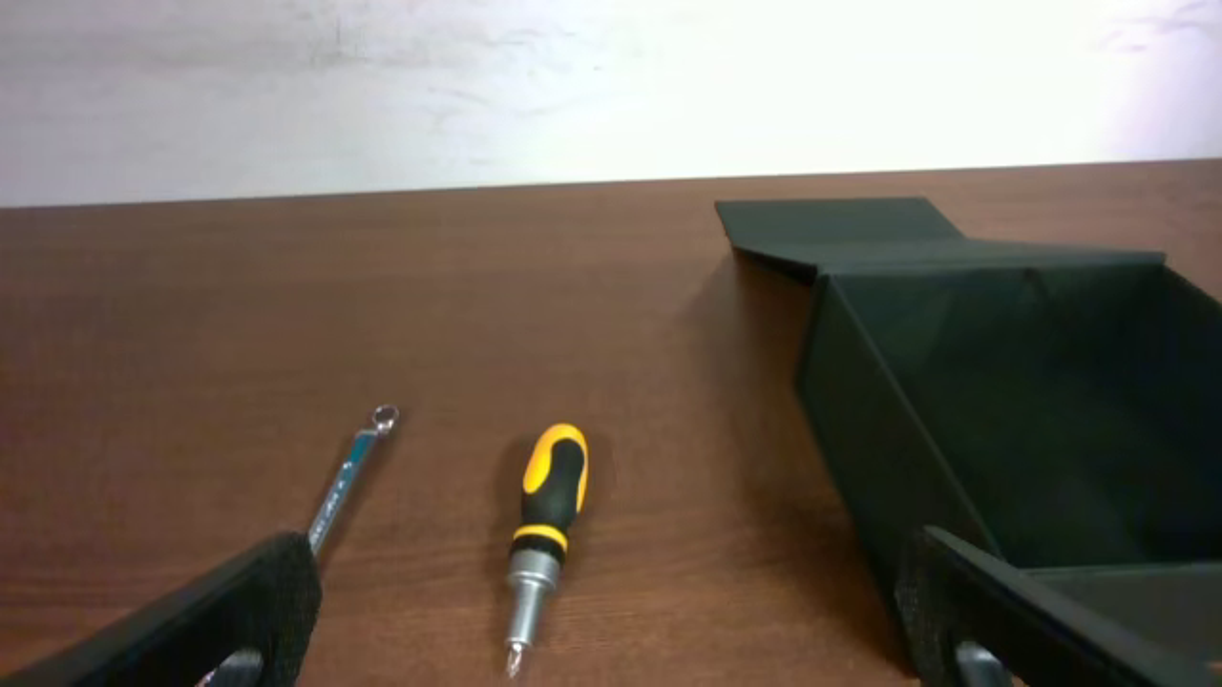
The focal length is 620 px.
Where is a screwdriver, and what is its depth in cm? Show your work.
Pixel: (558, 468)
Edge pixels: (526, 648), (565, 424)
Span in the image = √((565 − 526)² + (648 − 424)²) = 227 px
Actual span ≈ 10.5 cm
Depth = focal length × actual span / span in the image = 620 × 10.5 / 227 = 28.7 cm
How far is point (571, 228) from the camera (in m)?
0.532
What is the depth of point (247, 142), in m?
0.541
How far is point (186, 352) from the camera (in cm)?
40.1
